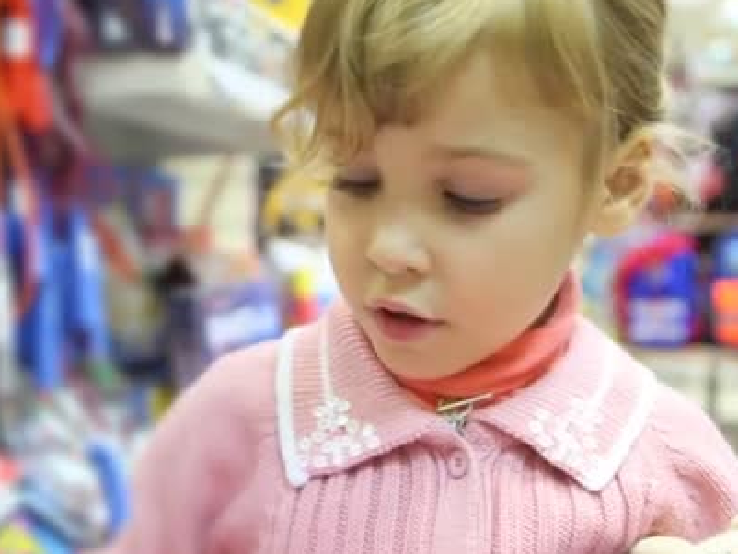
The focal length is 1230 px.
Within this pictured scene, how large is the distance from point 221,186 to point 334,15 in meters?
1.23

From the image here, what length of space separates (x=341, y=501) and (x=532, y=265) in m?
0.15

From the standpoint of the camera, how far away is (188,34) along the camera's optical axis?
1.23 meters

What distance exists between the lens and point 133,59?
124 cm

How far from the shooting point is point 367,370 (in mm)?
629

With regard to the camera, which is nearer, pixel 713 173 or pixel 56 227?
pixel 56 227

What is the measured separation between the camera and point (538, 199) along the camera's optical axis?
0.57m

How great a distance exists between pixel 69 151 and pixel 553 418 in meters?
0.82

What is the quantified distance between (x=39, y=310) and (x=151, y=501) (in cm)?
62

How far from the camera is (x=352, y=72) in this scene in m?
0.55

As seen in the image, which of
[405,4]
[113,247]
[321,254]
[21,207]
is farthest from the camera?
[321,254]

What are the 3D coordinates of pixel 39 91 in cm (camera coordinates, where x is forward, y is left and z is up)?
(119, 32, 18)

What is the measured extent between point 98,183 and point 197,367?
0.81 feet

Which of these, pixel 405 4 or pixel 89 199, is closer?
pixel 405 4

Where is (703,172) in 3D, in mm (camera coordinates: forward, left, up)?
(2902, -789, 247)

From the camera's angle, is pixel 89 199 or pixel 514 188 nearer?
pixel 514 188

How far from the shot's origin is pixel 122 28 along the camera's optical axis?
1.23 metres

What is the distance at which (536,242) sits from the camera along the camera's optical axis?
1.88 ft

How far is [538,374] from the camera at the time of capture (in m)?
0.63

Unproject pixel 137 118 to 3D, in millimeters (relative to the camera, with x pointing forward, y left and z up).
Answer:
(1431, 272, 185)

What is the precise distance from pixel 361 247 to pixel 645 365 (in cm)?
21

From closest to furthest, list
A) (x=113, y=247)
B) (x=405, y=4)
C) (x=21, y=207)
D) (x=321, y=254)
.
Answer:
(x=405, y=4) → (x=21, y=207) → (x=113, y=247) → (x=321, y=254)

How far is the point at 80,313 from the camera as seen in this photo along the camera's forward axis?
4.15 feet
